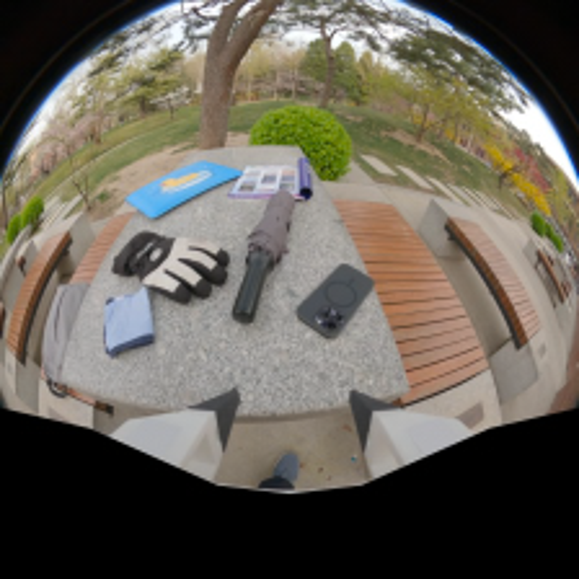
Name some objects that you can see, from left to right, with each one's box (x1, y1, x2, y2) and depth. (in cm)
1. blue folded cloth: [103, 287, 155, 357], 27.9 cm
2. black and white glove: [111, 233, 230, 302], 33.2 cm
3. blue folder: [127, 160, 243, 220], 55.4 cm
4. folded gray umbrella: [233, 191, 295, 323], 35.7 cm
5. green round bush: [251, 106, 352, 181], 163.8 cm
6. black smartphone: [297, 264, 375, 339], 34.8 cm
7. wooden bench: [336, 202, 489, 406], 69.9 cm

